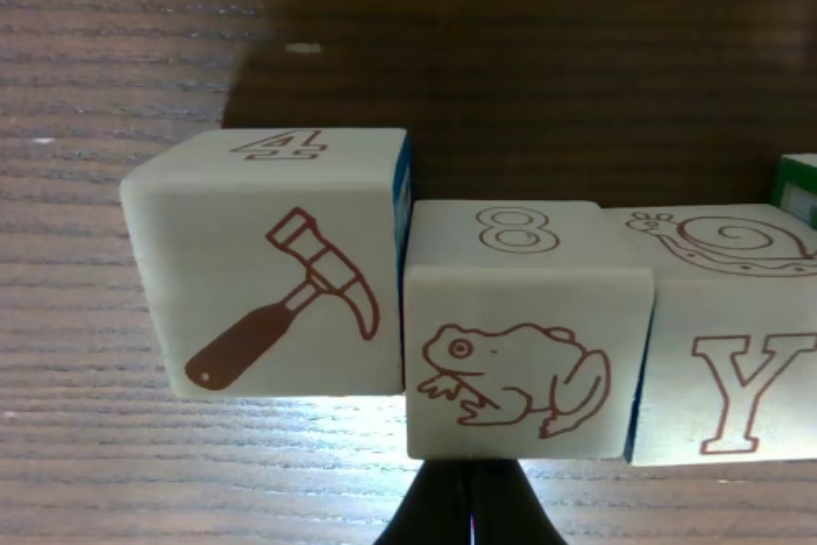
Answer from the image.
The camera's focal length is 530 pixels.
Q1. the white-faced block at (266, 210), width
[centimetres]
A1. 3.0

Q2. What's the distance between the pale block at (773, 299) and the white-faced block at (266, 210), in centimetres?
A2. 6.1

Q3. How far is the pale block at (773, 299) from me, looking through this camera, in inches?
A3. 2.5

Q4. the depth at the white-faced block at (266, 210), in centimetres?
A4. 5.9

